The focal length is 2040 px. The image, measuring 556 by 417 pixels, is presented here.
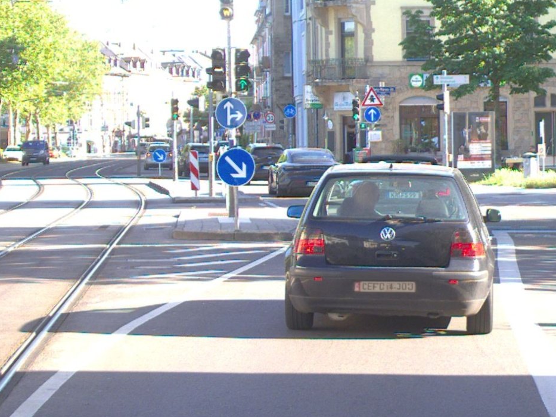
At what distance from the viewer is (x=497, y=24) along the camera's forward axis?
77862 mm

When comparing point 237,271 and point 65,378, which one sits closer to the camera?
point 65,378

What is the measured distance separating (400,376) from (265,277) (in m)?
9.57

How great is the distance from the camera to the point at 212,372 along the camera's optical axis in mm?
13723

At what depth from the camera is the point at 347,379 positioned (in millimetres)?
13394

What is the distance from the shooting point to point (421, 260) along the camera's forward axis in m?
15.7

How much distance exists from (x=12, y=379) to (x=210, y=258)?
13314 millimetres

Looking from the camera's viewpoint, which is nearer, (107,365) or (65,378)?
(65,378)

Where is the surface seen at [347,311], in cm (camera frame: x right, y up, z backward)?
(54, -80, -1584)

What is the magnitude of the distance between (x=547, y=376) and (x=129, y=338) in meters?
3.79

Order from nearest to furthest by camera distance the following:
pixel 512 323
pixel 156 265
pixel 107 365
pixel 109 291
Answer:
pixel 107 365
pixel 512 323
pixel 109 291
pixel 156 265

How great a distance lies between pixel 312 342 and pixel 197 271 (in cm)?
800

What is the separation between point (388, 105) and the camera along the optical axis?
75.6 metres

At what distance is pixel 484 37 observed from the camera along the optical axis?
78.8m

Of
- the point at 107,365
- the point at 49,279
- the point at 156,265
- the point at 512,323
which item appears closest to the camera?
the point at 107,365

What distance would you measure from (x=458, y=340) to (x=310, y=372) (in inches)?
102

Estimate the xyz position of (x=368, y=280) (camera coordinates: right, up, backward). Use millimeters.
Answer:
(690, -542, -15491)

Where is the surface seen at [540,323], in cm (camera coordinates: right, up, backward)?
(234, -102, -1814)

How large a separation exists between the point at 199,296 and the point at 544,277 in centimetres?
539

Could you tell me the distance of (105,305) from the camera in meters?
19.4

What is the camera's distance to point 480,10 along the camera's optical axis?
7767 centimetres

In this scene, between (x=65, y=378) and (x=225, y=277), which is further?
(x=225, y=277)

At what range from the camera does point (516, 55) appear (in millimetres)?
76271
